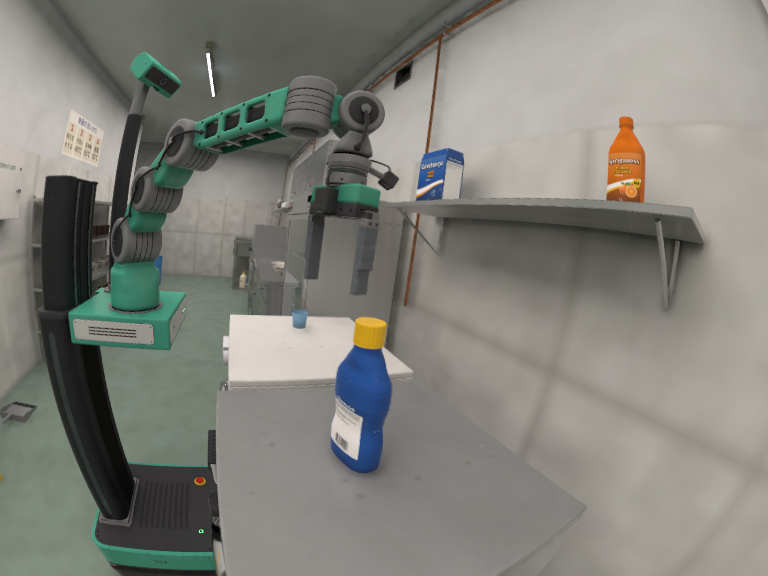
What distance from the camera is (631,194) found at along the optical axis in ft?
1.766

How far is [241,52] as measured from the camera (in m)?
2.074

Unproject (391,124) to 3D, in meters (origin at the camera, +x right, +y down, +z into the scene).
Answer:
(0.053, -1.148, 2.015)

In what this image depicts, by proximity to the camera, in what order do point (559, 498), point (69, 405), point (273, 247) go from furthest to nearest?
point (273, 247) > point (69, 405) > point (559, 498)

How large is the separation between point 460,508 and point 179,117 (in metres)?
5.508

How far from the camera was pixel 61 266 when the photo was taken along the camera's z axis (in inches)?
18.41

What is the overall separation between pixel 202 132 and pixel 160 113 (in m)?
4.815

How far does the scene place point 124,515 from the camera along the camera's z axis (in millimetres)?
598

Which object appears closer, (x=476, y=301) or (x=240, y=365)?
(x=240, y=365)

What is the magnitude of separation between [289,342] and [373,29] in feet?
7.267

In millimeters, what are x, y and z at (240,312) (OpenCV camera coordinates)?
(-1969, 336, 4025)

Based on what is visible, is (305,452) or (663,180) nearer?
(305,452)

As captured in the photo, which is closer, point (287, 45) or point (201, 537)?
point (201, 537)

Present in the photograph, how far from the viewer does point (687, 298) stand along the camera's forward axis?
52.1 centimetres

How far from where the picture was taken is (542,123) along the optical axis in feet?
3.074

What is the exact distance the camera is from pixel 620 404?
66.3 cm

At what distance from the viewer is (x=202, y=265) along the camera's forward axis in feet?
19.736

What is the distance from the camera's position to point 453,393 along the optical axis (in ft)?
4.353

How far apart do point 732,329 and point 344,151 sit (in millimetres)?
911

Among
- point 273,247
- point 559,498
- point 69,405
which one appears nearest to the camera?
point 559,498

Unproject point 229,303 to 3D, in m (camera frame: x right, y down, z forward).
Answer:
(-2.320, 0.233, 4.355)

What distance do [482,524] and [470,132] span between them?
1.439 m

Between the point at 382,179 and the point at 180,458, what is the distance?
1726 mm
